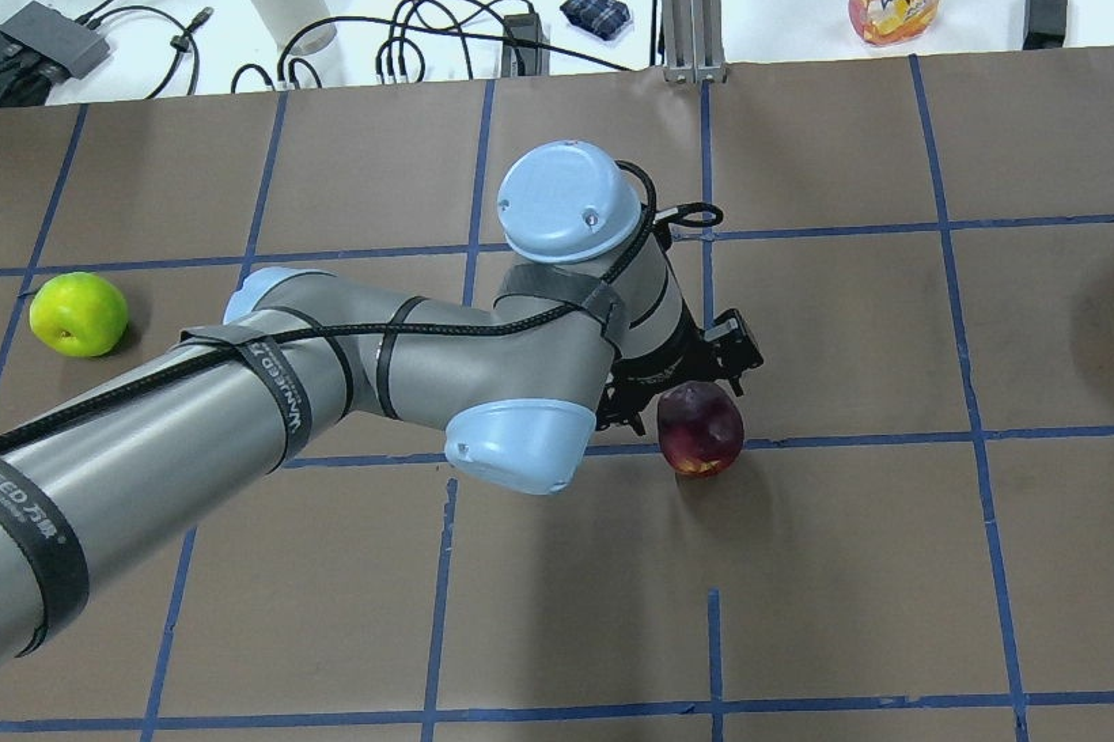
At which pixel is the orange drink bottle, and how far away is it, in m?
(883, 10), 1.142 m
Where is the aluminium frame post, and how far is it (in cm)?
(692, 30), 100.1 cm
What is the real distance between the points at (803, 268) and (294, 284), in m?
0.542
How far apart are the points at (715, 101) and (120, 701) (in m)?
0.827
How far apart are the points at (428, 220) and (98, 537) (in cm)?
69.6
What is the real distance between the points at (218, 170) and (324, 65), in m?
0.255
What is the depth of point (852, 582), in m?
0.826
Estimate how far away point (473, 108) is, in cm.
108.1
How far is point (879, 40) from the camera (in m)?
1.164
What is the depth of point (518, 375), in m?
0.517
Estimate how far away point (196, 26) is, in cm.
128.0
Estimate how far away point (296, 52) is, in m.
1.203
